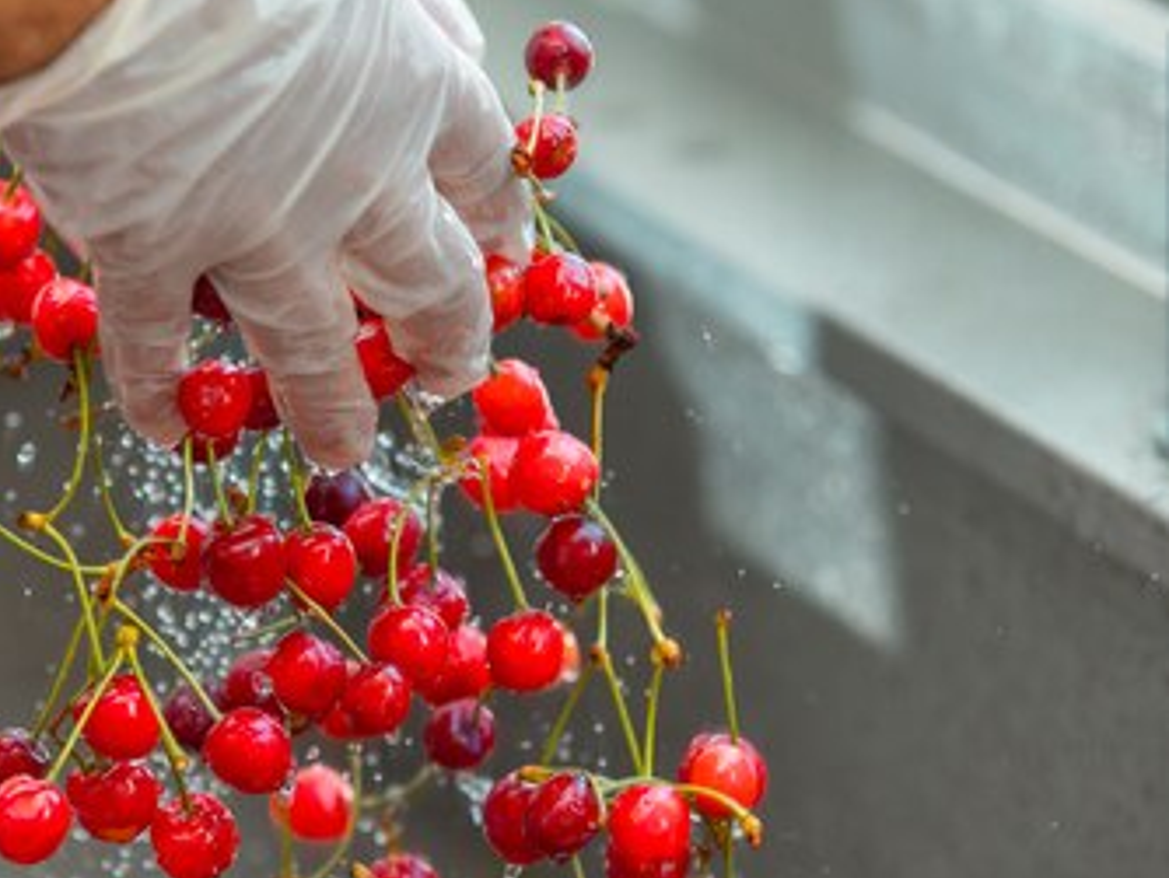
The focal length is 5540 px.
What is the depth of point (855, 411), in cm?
164.9
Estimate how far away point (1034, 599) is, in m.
1.569
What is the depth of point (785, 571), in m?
1.675
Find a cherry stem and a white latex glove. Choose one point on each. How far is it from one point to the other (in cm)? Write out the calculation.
Cherry stem: at (85, 439), depth ≈ 129.3 cm
White latex glove: at (271, 120), depth ≈ 125.7 cm
Offset in the image plane ≈ 8.5 cm
Depth offset = 129.3 - 125.7 = 3.6 cm
Distance = √(offset in the image plane² + depth offset²) = √(8.5² + 3.6²) = 9.2 cm
